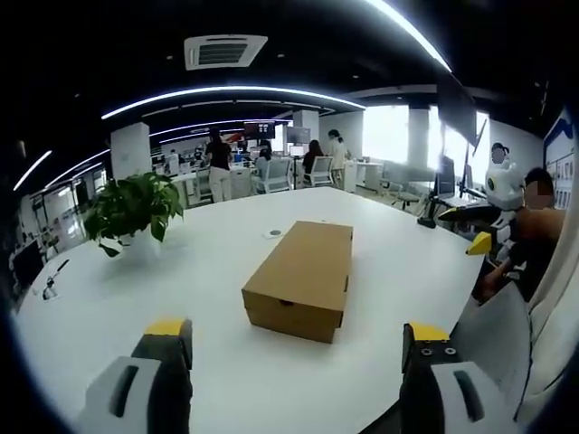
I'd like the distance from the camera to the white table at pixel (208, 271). 47.0 centimeters
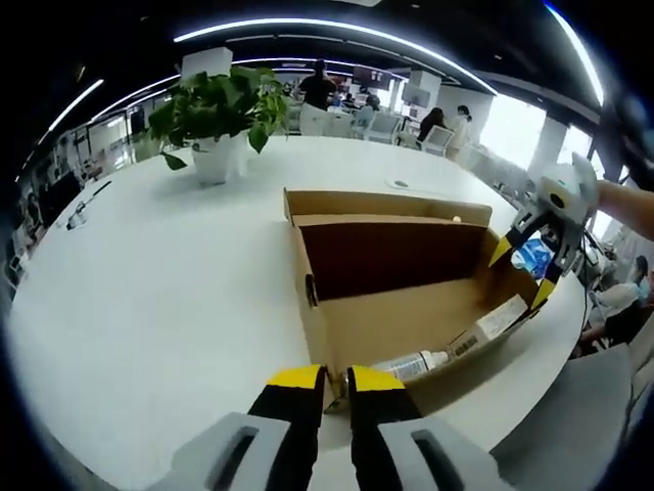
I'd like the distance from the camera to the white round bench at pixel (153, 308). 20.1 centimeters
